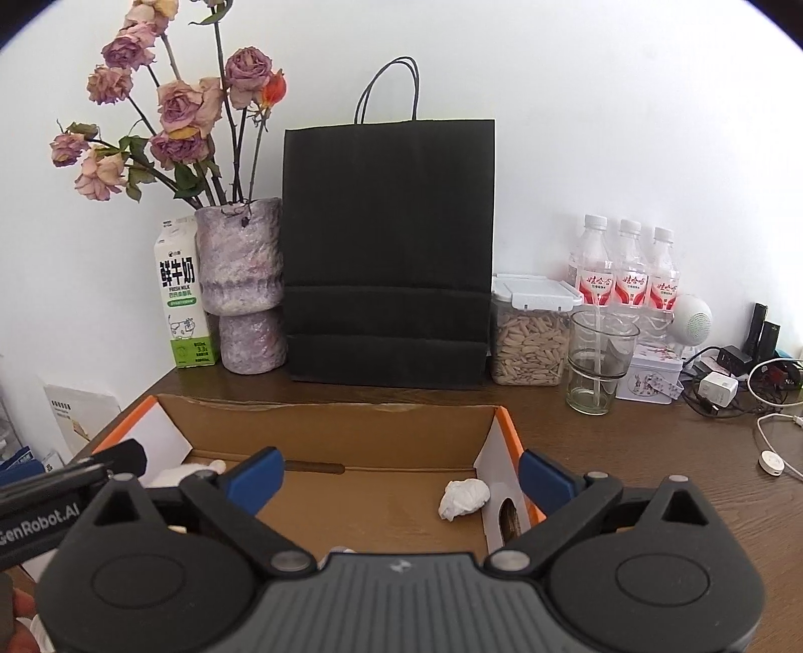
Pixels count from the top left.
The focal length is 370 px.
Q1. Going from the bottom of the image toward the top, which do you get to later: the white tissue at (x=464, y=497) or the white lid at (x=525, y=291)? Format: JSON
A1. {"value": "the white lid"}

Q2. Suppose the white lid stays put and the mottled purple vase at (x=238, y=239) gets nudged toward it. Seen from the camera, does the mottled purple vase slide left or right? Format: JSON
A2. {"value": "right"}

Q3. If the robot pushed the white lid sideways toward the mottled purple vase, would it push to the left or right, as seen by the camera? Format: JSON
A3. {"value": "left"}

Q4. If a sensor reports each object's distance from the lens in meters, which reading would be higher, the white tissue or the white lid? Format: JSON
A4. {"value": "the white lid"}

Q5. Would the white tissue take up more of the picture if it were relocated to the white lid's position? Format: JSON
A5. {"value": "no"}

